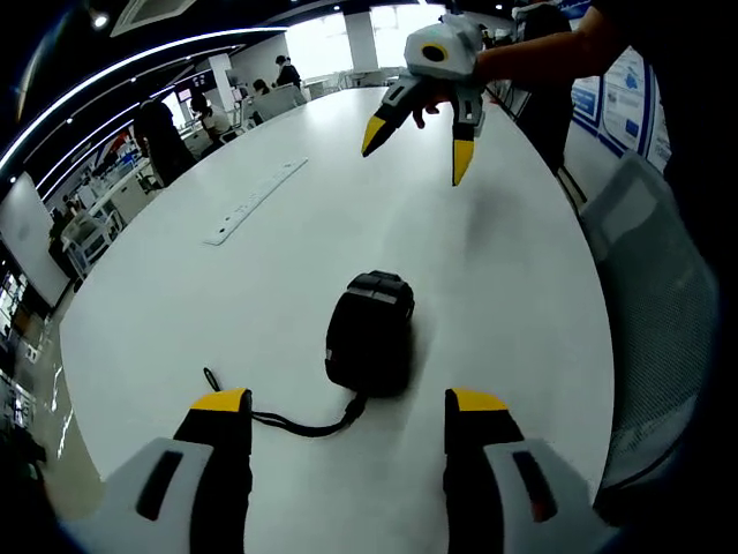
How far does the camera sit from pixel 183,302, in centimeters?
27.4 cm, roughly.
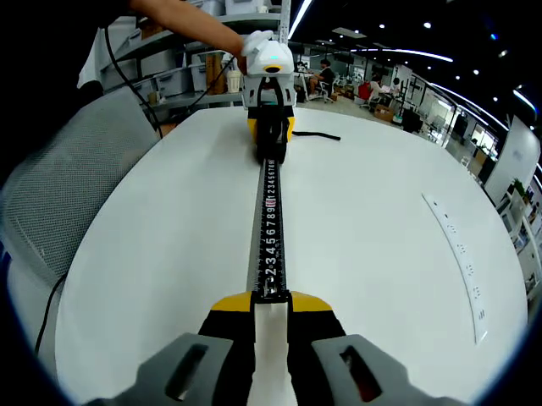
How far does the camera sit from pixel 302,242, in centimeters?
18.0 cm, roughly.
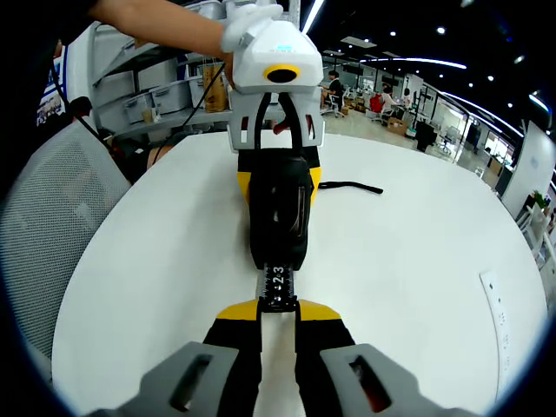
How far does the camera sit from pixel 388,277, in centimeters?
15.1 cm, roughly.
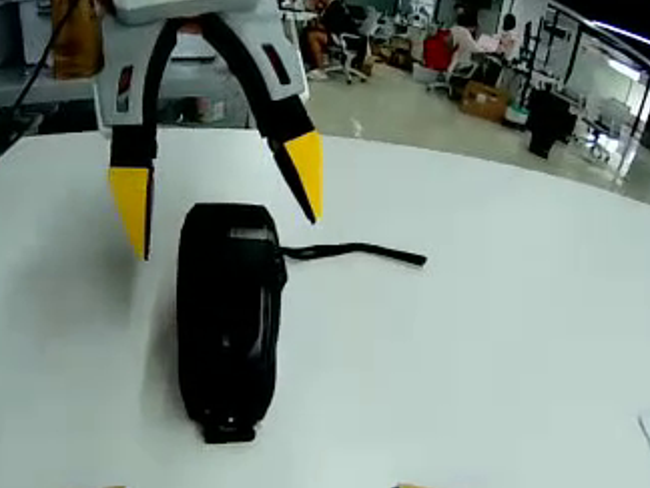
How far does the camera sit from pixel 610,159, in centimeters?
428.6 cm, roughly.
